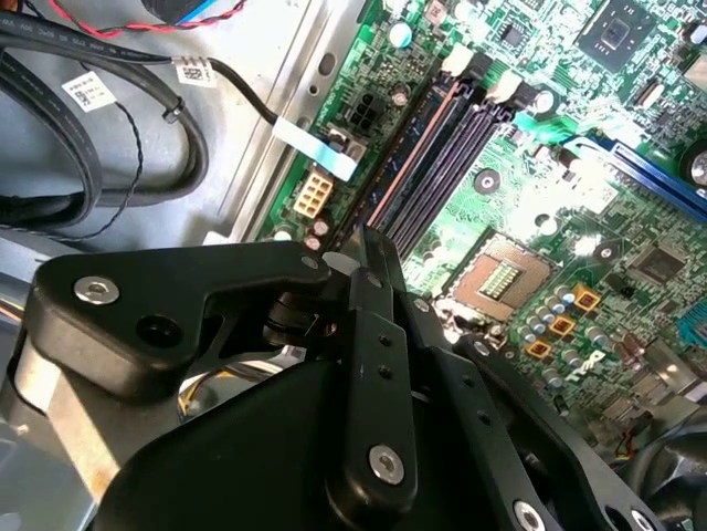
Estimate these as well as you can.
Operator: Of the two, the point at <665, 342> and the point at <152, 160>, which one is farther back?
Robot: the point at <665, 342>
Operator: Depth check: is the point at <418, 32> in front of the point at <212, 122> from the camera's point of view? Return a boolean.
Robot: true
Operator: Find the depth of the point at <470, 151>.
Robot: ~0.185 m
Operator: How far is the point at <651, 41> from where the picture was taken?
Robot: ~0.170 m
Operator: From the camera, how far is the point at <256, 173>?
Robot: ~0.207 m
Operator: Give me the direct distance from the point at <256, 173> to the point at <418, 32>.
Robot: ~0.093 m
